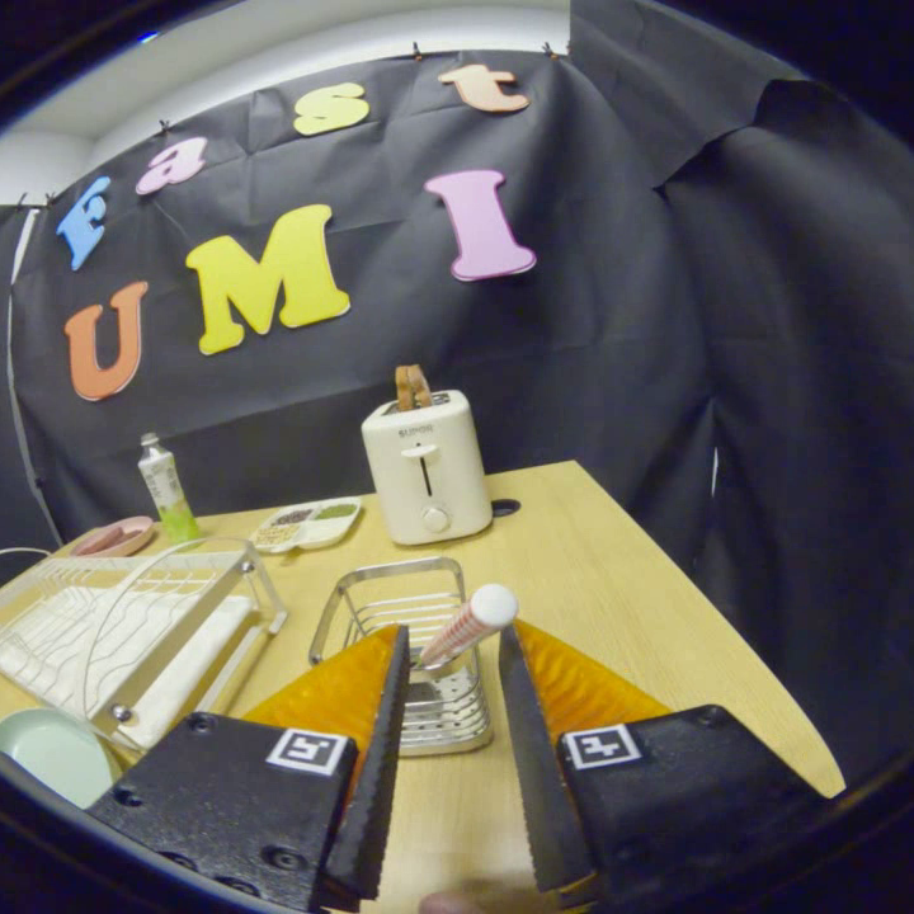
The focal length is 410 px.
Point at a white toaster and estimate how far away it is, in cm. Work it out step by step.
Pixel: (422, 446)
Edges: (373, 479), (480, 457)
Span in pixels = sqrt((480 - 373)^2 + (479 - 457)^2) = 109 px
True span: about 11.7 cm
Depth = focal length * true span / span in pixels = 410 * 11.7 / 109 = 44.0 cm
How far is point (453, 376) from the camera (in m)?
0.743
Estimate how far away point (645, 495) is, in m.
0.812
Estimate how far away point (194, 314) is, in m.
0.679
